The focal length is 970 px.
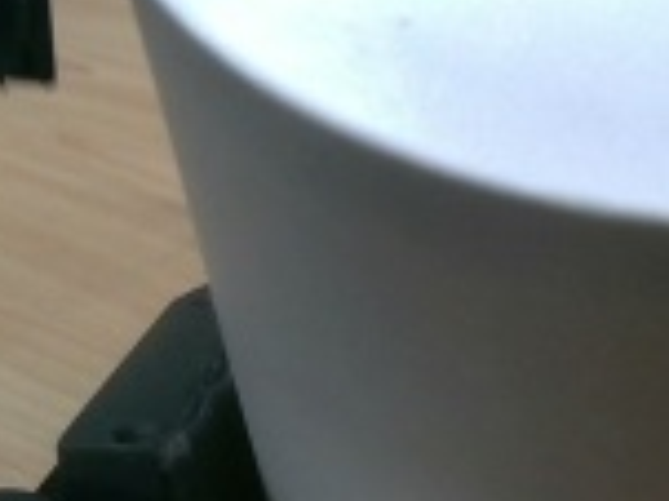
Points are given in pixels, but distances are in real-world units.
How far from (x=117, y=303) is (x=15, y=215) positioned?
81 mm

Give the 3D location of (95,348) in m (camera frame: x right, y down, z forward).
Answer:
(-0.077, 0.033, 0.333)

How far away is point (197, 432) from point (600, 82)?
0.043 meters

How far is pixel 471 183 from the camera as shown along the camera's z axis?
0.120 ft

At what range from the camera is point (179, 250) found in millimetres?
372

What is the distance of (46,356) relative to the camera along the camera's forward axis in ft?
1.092

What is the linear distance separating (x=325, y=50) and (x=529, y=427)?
0.82 inches

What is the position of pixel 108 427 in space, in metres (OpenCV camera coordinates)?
(-0.016, 0.013, 0.073)

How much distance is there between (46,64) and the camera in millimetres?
163

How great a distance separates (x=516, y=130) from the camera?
0.144ft

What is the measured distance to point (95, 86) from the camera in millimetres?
490

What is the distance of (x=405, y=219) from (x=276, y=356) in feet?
0.059

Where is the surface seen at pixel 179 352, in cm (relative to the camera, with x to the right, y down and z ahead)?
(-1.3, 0.9, 8.3)

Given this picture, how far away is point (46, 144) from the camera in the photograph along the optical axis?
0.449m

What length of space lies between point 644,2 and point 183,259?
329 millimetres

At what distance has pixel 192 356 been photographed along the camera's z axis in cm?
8.3

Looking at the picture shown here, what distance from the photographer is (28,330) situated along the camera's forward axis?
34.5 centimetres

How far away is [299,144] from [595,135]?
0.014m
